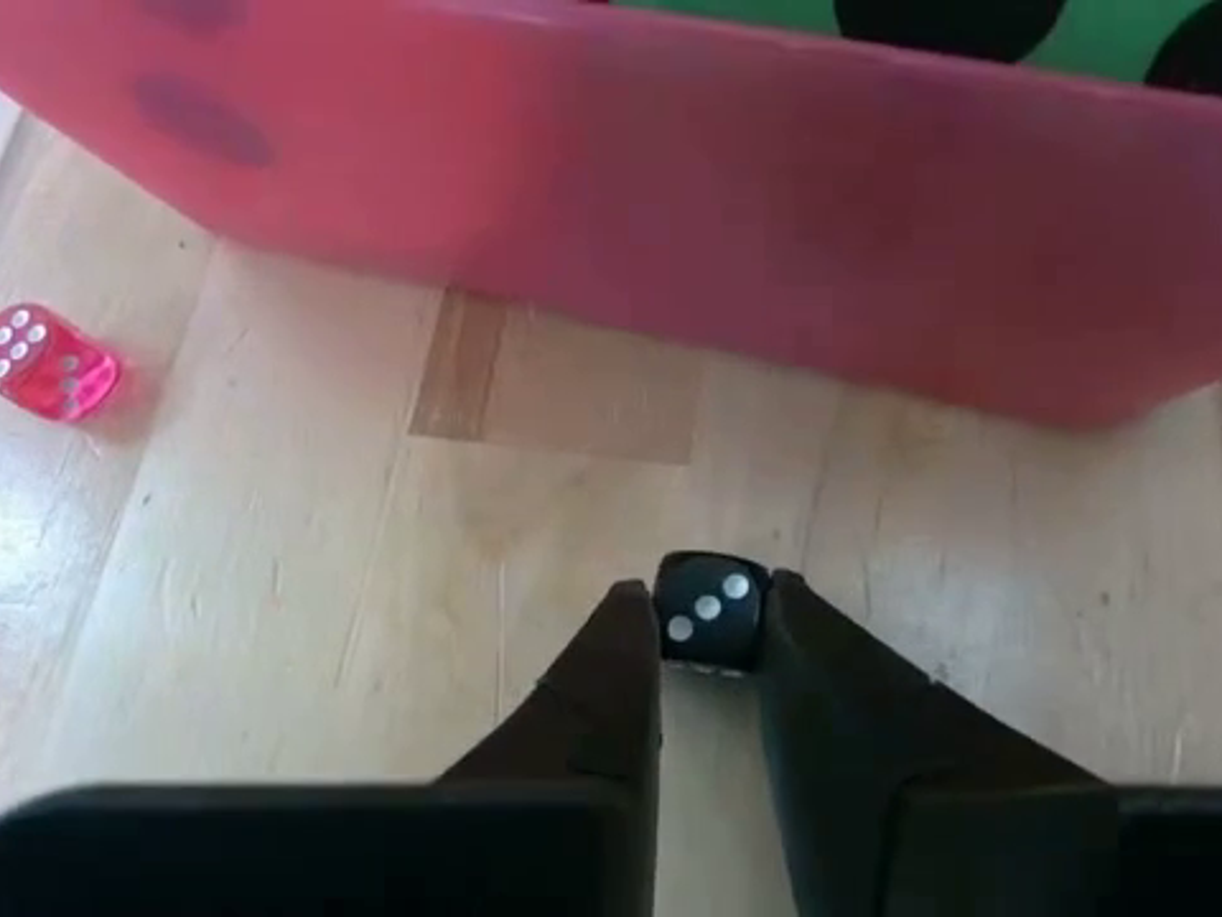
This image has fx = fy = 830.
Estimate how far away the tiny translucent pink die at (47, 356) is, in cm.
12.8
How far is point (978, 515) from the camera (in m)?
0.112
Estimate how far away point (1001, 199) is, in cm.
6.8
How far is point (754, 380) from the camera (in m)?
0.121
